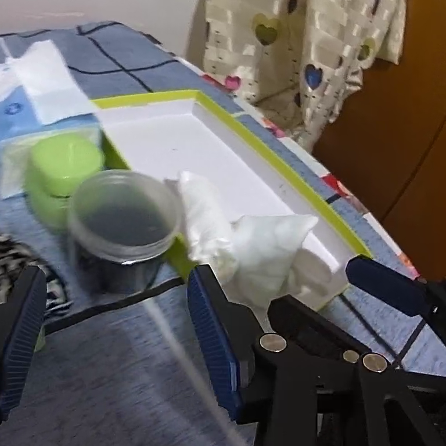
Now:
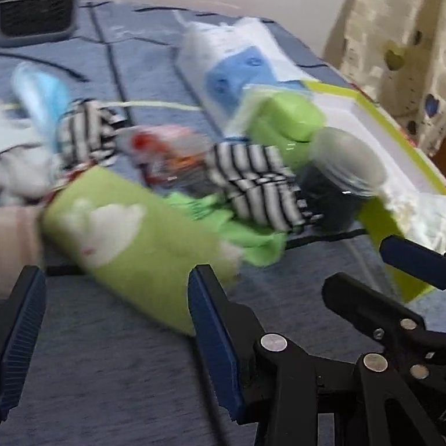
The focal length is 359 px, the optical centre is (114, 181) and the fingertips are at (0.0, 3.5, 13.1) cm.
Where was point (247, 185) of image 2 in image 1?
out of view
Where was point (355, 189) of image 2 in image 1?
[114, 256]
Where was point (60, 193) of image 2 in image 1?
out of view
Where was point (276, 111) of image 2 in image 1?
[35, 166]
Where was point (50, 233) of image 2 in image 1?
out of view
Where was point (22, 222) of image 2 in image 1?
out of view
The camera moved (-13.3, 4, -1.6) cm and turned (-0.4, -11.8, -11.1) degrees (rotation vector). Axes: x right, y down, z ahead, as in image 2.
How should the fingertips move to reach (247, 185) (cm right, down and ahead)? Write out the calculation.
Match in image 1: out of view, so can't triangulate
Estimated depth ≈ 20.6 cm
Right of the camera ≈ 8.0 cm
Down from the camera ≈ 0.3 cm
Offset = (right, down, depth) - fingertips = (8.0, 0.3, 20.6) - (0.0, 3.5, 13.1) = (8.0, -3.2, 7.5) cm
Would the fingertips close on that exact spot? no
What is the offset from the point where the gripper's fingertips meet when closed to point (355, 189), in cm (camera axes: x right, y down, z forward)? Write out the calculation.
Match in image 1: (114, 256)
Lens distortion: too large to triangulate
Estimated depth ≈ 21.1 cm
Right of the camera ≈ 16.9 cm
Down from the camera ≈ 0.6 cm
Offset = (right, down, depth) - fingertips = (16.9, 0.6, 21.1) - (0.0, 3.5, 13.1) = (16.9, -2.9, 8.0) cm
Would the fingertips close on that exact spot? no
